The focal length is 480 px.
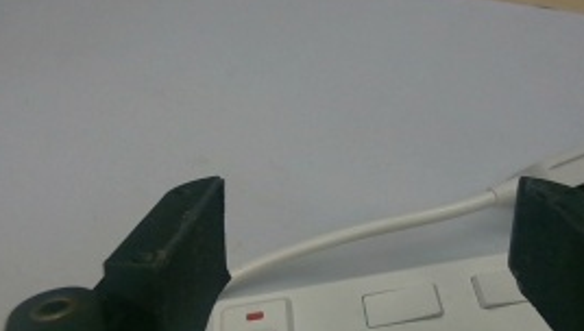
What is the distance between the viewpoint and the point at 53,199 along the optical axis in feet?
0.95

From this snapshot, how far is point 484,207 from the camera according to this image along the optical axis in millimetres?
207

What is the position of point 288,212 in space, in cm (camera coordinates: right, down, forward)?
(-0.1, 2.5, 25.1)

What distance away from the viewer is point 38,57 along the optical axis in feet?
1.32

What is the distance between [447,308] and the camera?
0.579 ft

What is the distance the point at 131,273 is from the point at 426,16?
0.32 m

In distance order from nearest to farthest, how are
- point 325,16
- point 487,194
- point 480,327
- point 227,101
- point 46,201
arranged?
point 480,327 < point 487,194 < point 46,201 < point 227,101 < point 325,16

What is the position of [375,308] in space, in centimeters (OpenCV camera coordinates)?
(3.3, 5.6, 18.2)

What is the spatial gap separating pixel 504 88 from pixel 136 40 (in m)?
0.28

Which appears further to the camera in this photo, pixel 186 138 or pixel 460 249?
pixel 186 138

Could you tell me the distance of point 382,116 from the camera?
0.28 m

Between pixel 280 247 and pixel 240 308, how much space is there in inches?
2.04

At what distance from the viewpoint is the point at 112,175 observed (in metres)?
0.29

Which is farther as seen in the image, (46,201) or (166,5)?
(166,5)

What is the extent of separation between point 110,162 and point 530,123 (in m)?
0.25

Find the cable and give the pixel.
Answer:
(354,234)

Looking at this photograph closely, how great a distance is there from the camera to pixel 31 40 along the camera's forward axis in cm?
42.1

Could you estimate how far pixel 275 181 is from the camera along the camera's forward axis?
26.7 cm
